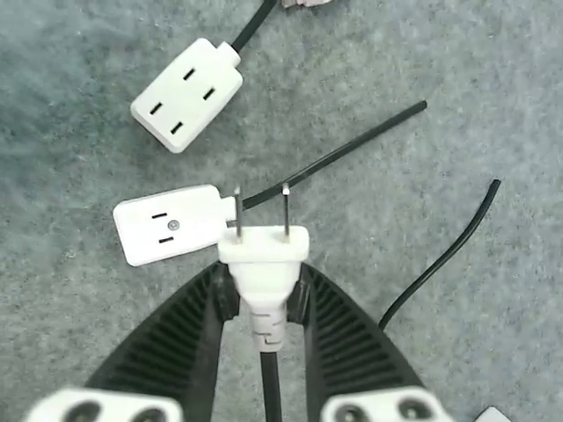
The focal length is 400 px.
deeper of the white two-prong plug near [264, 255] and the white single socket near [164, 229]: The white single socket.
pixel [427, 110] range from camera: 22.8 cm.
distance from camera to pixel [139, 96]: 17.8 cm.
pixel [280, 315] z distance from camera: 11.9 cm.
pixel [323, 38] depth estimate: 20.8 cm.
